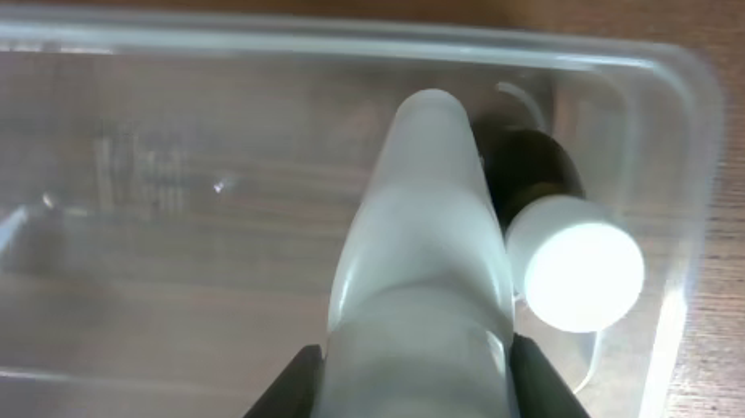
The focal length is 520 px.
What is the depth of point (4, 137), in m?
0.240
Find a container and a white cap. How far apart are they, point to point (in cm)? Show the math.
Container: pixel (129, 151), depth ~ 24.0 cm
White cap: pixel (576, 256), depth ~ 12.3 cm
Difference across the image ~ 16.8 cm
Depth difference = 24.0 - 12.3 = 11.7 cm
Straight-line distance = sqrt(difference across the image**2 + depth difference**2) = sqrt(16.8**2 + 11.7**2) = 20.5 cm
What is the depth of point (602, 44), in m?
0.223
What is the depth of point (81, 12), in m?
0.225
